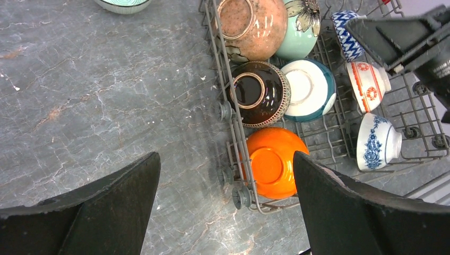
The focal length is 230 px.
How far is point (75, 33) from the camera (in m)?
0.352
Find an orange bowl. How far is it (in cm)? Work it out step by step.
Pixel: (274, 143)
Edge pixels: (273, 127), (287, 197)
Span in the image = √((287 − 273)² + (197 − 127)²) = 71 px
Physical span ≈ 10.6 cm
Distance from the camera = focal length × physical span ÷ span in the image = 230 × 10.6 ÷ 71 = 34.3 cm
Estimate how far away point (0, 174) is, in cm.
28.9
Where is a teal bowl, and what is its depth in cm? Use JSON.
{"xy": [303, 11], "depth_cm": 36.1}
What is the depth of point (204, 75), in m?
0.413
